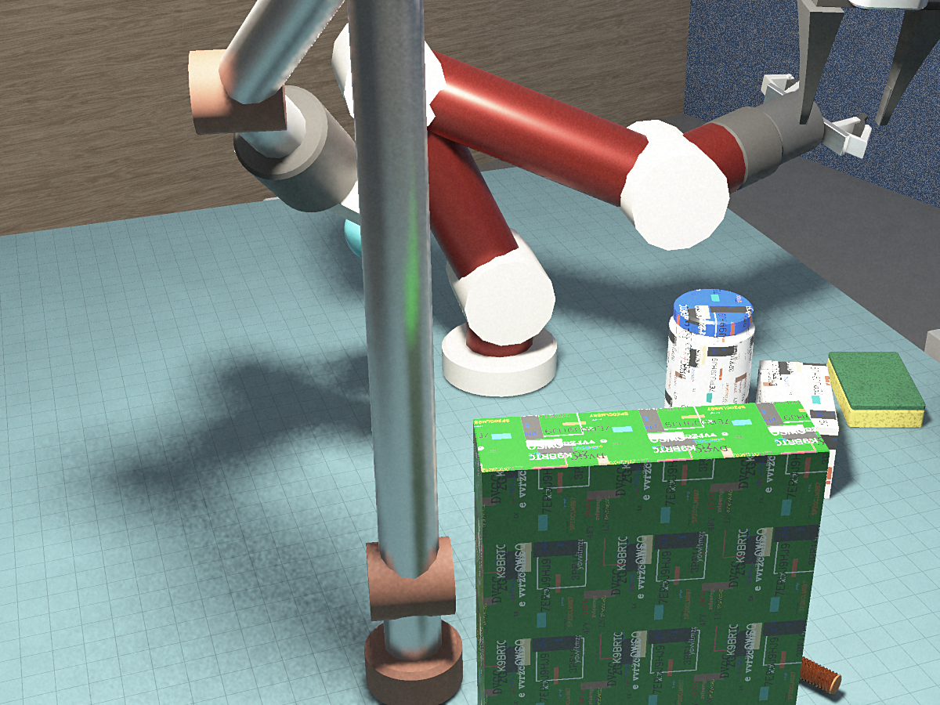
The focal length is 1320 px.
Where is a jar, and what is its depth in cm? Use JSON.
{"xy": [709, 349], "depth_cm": 114.6}
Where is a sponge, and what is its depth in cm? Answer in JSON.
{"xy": [875, 390], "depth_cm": 126.5}
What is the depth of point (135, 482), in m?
1.193
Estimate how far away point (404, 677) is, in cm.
91.6
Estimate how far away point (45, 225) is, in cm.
372.1
